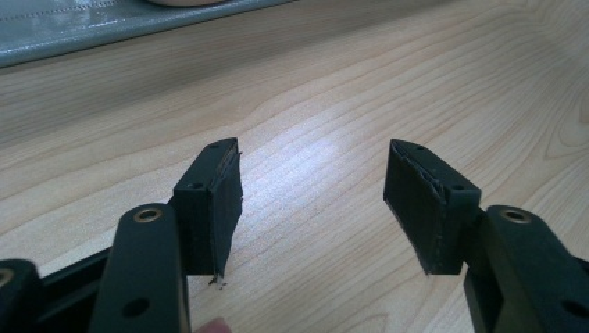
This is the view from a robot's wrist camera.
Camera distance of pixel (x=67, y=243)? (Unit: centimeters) 12.0
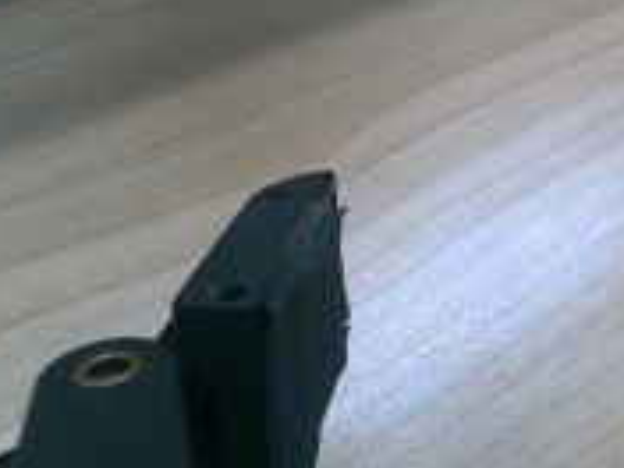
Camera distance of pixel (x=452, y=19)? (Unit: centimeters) 20.2
